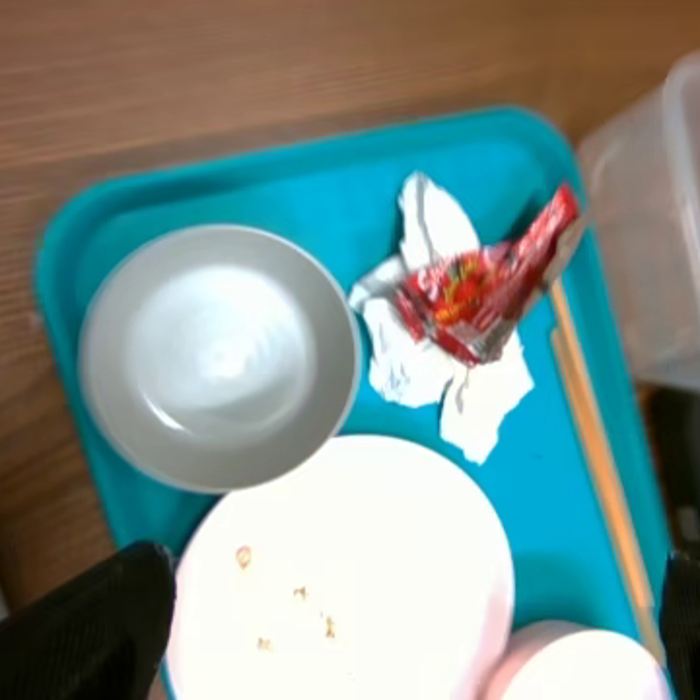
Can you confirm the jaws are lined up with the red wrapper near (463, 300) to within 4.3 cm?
nope
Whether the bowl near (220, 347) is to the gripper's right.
nope
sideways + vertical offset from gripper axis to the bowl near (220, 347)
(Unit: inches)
left: 3.8; down: 2.4
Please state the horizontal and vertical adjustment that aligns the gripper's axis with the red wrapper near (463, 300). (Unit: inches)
right: 0.9; down: 2.0
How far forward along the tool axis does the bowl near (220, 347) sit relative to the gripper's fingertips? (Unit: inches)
8.2
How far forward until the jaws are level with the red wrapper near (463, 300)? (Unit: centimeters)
24.4
